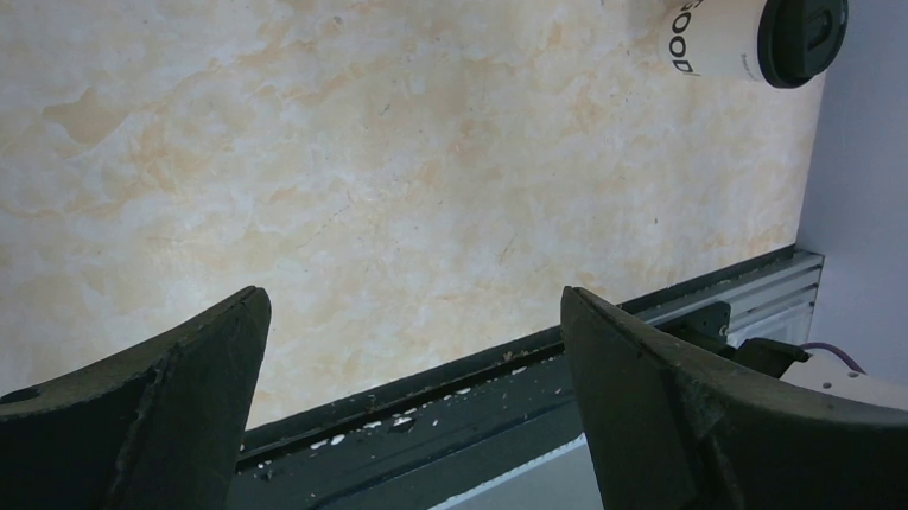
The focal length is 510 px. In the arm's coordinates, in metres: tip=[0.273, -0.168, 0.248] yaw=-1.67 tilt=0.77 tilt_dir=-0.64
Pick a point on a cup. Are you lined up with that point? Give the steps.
Cup: at (759, 32)
Where the gripper would land if lowered vertically: (259, 189)
Error right in the picture: about 0.357 m
Error up in the picture: about 0.114 m
Picture right, in the arm's axes = (cos(yaw), sin(yaw)) = (cos(-1.67), sin(-1.67)) = (-0.099, -0.995)
Picture up, in the arm's axes = (-sin(yaw), cos(yaw)) = (0.995, -0.099)
Move = error right * picture right + error up * picture up = 0.357 * (-0.099, -0.995) + 0.114 * (0.995, -0.099) = (0.078, -0.367) m
Target = tip + move = (0.273, -0.168) + (0.078, -0.367) = (0.351, -0.535) m
Distance to move = sqrt(0.078^2 + (-0.367)^2) = 0.375 m
Lined up (within 0.02 m)? 0.375 >= 0.02, so no
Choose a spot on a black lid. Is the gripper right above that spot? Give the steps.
Black lid: at (805, 17)
Where the gripper would land if lowered vertically: (259, 189)
Error right in the picture: about 0.379 m
Error up in the picture: about 0.124 m
Picture right, in the arm's axes = (cos(yaw), sin(yaw)) = (cos(-1.67), sin(-1.67)) = (-0.099, -0.995)
Picture up, in the arm's axes = (-sin(yaw), cos(yaw)) = (0.995, -0.099)
Move = error right * picture right + error up * picture up = 0.379 * (-0.099, -0.995) + 0.124 * (0.995, -0.099) = (0.086, -0.389) m
Target = tip + move = (0.273, -0.168) + (0.086, -0.389) = (0.359, -0.557) m
Distance to move = sqrt(0.086^2 + (-0.389)^2) = 0.398 m
Lined up (within 0.02 m)? 0.398 >= 0.02, so no
